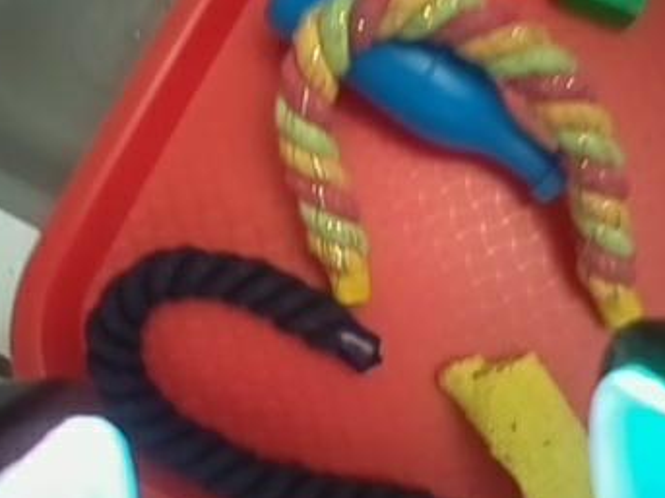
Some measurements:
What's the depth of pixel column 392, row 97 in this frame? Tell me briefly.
Estimated at 190 mm.
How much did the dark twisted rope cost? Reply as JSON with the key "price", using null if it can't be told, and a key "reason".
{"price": null, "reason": "The photo doesn't show what the rope cost."}
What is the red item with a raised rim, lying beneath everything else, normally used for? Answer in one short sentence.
It is a tray, used for holding or carrying things.
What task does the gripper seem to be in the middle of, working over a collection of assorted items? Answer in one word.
Picking
